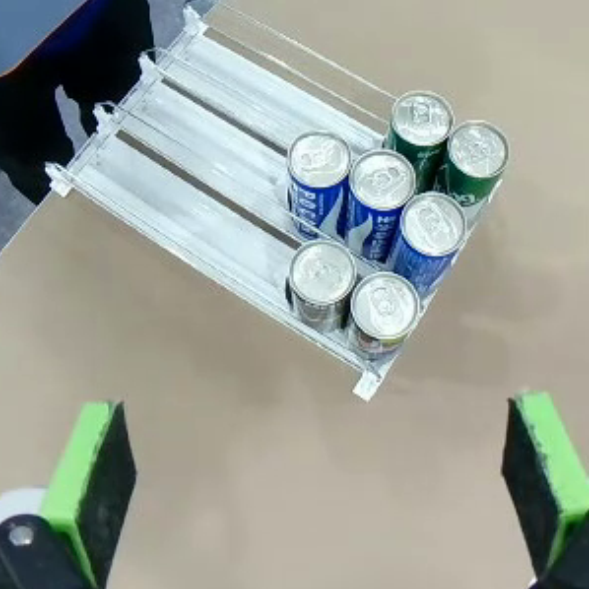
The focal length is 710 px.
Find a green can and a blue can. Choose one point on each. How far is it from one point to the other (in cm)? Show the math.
Green can: pixel (420, 115), depth: about 57.3 cm
Blue can: pixel (381, 180), depth: about 54.8 cm
Offset in the image plane: about 6.4 cm
Depth offset = 57.3 - 54.8 = 2.5 cm
Straight-line distance = sqrt(offset in the image plane^2 + depth offset^2) = sqrt(6.4^2 + 2.5^2) = 6.9 cm
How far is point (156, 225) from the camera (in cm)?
67.6
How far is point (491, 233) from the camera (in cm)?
68.3
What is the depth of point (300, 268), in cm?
53.9
